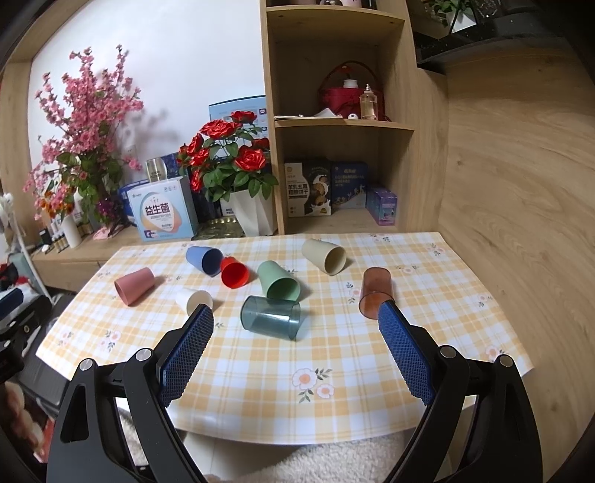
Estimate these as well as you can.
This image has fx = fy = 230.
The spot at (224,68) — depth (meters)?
0.744 m
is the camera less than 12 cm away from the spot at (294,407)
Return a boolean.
false
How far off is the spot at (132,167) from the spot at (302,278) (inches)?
37.6 in
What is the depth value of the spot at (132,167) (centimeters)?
84.3 cm
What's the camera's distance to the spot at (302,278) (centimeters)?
54.2 cm
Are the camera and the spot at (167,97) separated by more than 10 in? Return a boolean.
true
